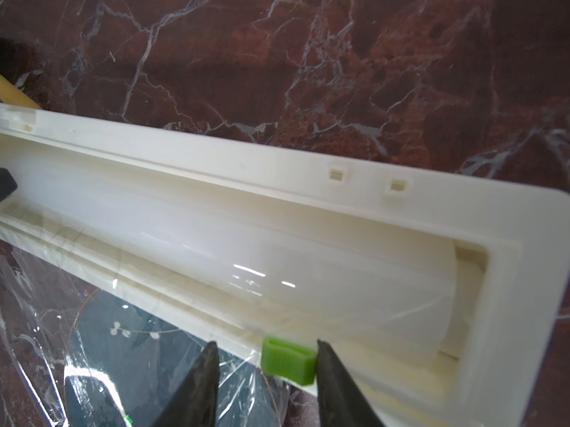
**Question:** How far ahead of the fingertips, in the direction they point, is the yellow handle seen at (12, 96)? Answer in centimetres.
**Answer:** around 21.3 centimetres

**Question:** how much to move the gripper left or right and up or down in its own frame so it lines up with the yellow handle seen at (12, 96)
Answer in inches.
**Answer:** left by 10.6 inches, up by 3.1 inches

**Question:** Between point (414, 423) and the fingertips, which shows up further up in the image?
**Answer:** the fingertips

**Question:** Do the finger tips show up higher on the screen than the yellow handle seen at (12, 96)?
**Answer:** no

